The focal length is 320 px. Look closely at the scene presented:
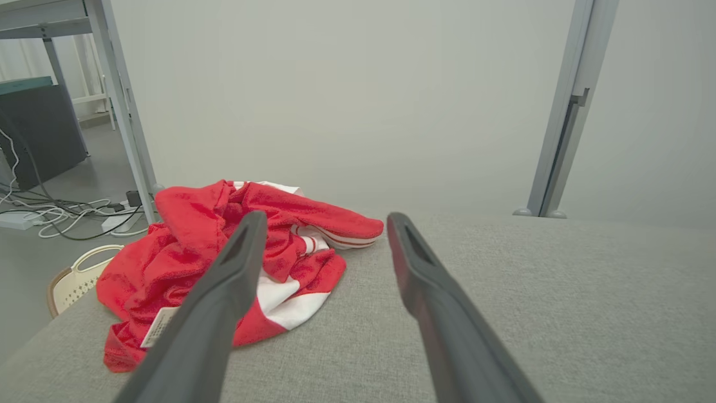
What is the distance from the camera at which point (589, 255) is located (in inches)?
13.57

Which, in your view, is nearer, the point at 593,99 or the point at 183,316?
the point at 183,316

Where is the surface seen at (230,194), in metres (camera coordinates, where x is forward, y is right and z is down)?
(0.273, -0.114, -0.006)

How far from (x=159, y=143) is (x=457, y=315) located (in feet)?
3.03

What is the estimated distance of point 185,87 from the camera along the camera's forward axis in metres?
0.71

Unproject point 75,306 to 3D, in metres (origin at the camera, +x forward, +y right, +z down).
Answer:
(0.286, -0.282, 0.106)

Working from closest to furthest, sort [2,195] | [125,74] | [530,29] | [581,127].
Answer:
[530,29] → [581,127] → [125,74] → [2,195]

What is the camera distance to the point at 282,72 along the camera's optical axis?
2.195 feet

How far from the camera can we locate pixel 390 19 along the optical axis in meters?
0.60

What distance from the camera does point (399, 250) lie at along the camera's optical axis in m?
0.09

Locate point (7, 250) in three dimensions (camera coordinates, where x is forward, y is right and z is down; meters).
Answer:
(0.967, -1.228, 0.171)

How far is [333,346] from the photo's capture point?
0.24m

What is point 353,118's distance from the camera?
0.69 meters

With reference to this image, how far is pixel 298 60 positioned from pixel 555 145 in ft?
1.83

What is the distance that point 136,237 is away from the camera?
3.349ft

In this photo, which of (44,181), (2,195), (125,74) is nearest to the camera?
(125,74)

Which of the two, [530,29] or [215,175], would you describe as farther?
[215,175]

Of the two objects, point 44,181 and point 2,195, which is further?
point 44,181

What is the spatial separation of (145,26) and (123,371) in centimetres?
75.5

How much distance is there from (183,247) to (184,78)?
2.127 ft

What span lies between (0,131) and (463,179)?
1.89m

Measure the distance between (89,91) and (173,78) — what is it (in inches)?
105.27

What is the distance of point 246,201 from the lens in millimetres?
274
